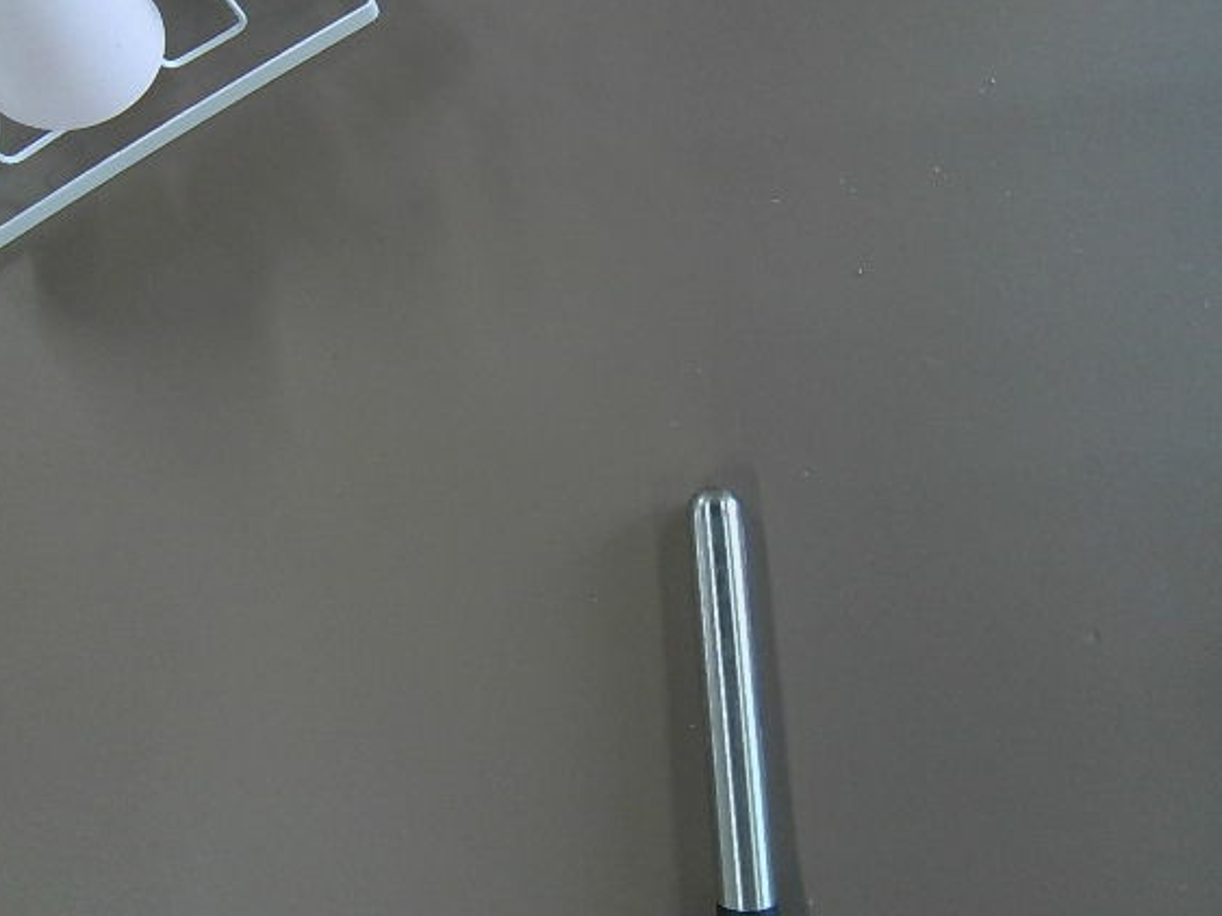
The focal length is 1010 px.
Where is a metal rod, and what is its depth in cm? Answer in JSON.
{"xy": [717, 519], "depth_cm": 43.6}
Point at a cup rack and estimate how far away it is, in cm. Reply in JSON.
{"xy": [42, 172], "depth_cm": 48.3}
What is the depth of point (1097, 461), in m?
0.447
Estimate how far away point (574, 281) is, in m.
0.467
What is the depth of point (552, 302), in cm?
46.6
